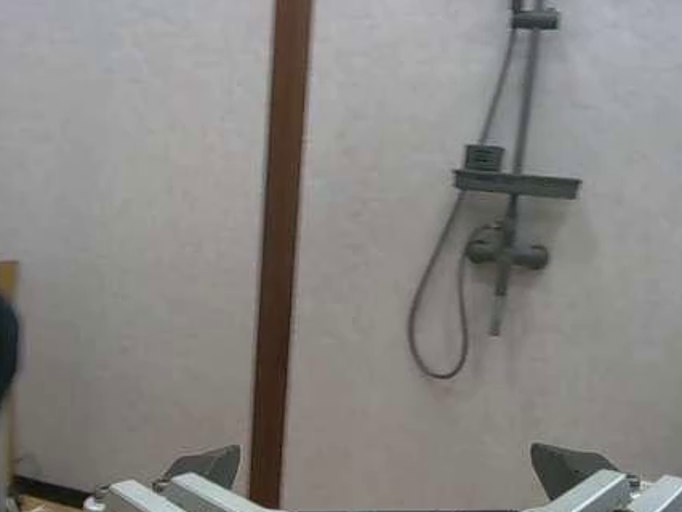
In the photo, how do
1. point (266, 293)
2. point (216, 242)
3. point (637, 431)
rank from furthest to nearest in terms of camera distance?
point (216, 242)
point (637, 431)
point (266, 293)

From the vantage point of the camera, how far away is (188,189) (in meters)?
1.495

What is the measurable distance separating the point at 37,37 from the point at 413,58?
1.053 metres

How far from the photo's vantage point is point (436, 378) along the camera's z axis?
4.425 feet

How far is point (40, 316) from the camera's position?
5.305ft

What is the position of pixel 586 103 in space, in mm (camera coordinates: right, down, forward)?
(541, -334, 1267)

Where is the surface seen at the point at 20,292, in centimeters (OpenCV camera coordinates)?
(-94.2, 10.7, 162.6)

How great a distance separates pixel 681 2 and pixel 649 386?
32.40 inches

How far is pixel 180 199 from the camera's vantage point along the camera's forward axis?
59.10 inches

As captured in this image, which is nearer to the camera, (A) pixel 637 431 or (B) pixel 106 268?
(A) pixel 637 431

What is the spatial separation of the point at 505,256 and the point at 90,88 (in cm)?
118.5

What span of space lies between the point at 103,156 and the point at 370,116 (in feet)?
2.443

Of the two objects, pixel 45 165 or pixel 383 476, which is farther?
pixel 45 165

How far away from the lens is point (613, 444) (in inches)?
49.17

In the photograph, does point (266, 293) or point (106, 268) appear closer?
point (266, 293)

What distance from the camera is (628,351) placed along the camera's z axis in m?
1.247

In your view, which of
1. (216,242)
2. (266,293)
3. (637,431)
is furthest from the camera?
(216,242)

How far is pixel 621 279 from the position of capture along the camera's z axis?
4.102ft

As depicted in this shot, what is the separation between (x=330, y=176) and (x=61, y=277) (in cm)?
83.7

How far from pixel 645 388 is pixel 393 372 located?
0.574m

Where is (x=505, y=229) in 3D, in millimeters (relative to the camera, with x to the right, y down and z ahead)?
(366, -57, 1262)

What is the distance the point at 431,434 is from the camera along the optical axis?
1.355 meters

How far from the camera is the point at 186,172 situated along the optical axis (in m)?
1.496
